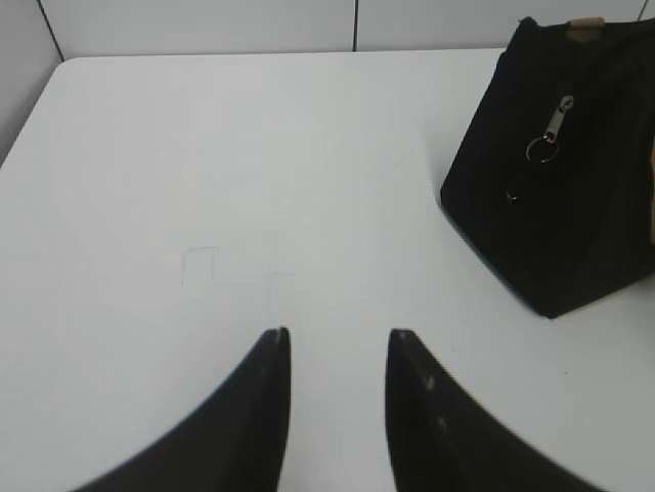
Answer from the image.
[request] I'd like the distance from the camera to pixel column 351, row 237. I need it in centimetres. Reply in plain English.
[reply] About 48.7 cm.
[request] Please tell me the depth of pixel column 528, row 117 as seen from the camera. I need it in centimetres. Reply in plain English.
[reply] Close to 36.5 cm.
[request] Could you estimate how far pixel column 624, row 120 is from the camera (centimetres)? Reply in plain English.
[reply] Around 30.8 cm.
